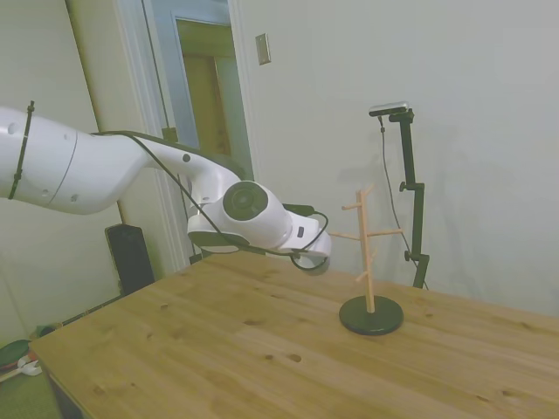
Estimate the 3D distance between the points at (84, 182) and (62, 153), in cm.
4.1
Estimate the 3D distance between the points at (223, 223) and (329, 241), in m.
0.249
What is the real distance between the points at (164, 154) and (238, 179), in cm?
13.9
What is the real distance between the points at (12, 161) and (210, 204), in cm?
26.5
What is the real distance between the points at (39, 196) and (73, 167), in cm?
5.5
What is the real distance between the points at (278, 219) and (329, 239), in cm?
17.6
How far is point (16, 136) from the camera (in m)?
0.382
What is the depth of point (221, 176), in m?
0.609
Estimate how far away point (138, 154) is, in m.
0.497
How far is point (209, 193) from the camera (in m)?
0.594
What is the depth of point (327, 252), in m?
0.688
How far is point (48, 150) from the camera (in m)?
0.401
